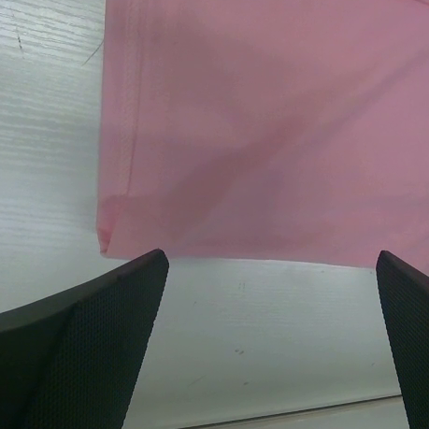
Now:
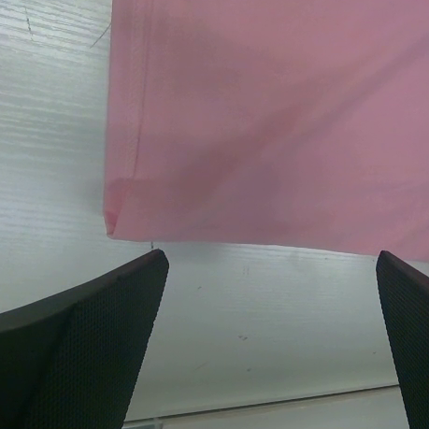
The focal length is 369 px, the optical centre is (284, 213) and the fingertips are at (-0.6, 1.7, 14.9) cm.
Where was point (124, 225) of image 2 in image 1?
[118, 242]
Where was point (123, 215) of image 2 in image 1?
[117, 232]
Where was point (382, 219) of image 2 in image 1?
[381, 231]
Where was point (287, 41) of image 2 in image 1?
[287, 50]
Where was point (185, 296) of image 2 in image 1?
[181, 311]
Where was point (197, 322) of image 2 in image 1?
[193, 337]
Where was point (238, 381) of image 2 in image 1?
[235, 395]
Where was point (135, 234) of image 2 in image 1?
[129, 251]
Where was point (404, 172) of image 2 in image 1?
[403, 183]
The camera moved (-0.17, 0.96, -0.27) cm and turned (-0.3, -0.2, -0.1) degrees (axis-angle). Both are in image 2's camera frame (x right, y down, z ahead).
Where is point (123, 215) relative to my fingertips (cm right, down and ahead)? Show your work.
Match in image 1: (117, 232)
Lens distortion: small
Without the rotation = (117, 232) rotated by (0.3, 0.2, 0.1) degrees = (119, 230)
Shift in y = 230 − 215 = 15 px
Pixels from centre = 230 − 213 = 17 px
Depth = (focal length × move down − pixels from centre × move ahead) / shift = (369 × 0.96 − 17 × (-0.27)) / 15 = (354.24 − (-4.59)) / 15 = 358.83 / 15 = 23.9 cm
Right of the camera = (x − centre x) × depth / focal length = (123 − 284) × 23.9 / 369 = -10.4 cm
Down from the camera = (y − centre y) × depth / focal length = (215 − 213) × 23.9 / 369 = 0.1 cm
Offset = (right, down, depth) − fingertips = (-10.4, 0.1, 23.9) − (-0.6, 1.7, 14.9) = (-9.8, -1.6, 9.0) cm
Between the fingers? no
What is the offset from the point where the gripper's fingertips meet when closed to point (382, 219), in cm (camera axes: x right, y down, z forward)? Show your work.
Match in image 1: (381, 231)
Lens distortion: small, but the shift is too small to rely on once the turn is undone
Depth by eye ≈ 32.7 cm
Right of the camera = (x − centre x) × depth / focal length = (382 − 284) × 32.7 / 369 = 8.7 cm
Down from the camera = (y − centre y) × depth / focal length = (219 − 213) × 32.7 / 369 = 0.5 cm
Offset = (right, down, depth) − fingertips = (8.7, 0.5, 32.7) − (-0.6, 1.7, 14.9) = (9.3, -1.2, 17.8) cm
Between the fingers? no
